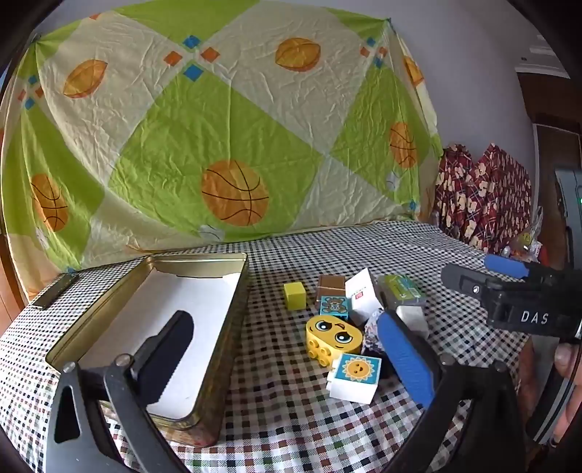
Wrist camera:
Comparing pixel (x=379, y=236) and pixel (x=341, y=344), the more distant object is pixel (x=379, y=236).
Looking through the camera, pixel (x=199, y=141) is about 42.4 centimetres away.
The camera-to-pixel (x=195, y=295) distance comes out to 32.4 centimetres.
